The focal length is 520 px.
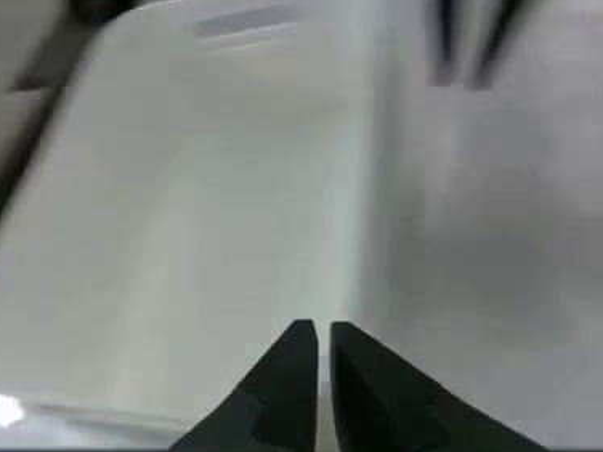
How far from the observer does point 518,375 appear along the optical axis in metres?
0.243

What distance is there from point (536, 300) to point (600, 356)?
3.7 centimetres

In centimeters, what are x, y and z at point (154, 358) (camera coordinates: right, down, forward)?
(-8.5, 7.7, 29.4)

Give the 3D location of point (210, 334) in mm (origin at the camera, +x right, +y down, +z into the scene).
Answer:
(-52, 62, 293)

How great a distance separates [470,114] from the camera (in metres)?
0.331

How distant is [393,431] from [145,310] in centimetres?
27.5

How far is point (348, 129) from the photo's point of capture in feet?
1.135

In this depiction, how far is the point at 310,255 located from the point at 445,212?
8.0 centimetres

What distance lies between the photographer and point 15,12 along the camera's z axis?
101.74 inches

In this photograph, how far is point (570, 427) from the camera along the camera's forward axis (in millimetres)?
226

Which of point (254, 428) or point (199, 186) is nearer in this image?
point (254, 428)

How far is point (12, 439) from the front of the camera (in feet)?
0.985

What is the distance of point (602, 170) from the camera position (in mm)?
286

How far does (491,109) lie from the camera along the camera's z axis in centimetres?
32.9

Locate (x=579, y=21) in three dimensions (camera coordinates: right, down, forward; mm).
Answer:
(178, -131, 346)

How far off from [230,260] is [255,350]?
0.063 m

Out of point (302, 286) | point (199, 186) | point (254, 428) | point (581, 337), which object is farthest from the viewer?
point (199, 186)

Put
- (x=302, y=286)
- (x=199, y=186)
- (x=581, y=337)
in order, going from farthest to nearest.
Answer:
(x=199, y=186), (x=302, y=286), (x=581, y=337)

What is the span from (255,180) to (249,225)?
0.034 metres

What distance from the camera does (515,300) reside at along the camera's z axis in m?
0.262

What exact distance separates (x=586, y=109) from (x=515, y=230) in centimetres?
8.9

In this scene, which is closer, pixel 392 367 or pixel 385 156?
pixel 392 367

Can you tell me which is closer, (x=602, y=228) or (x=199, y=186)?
(x=602, y=228)
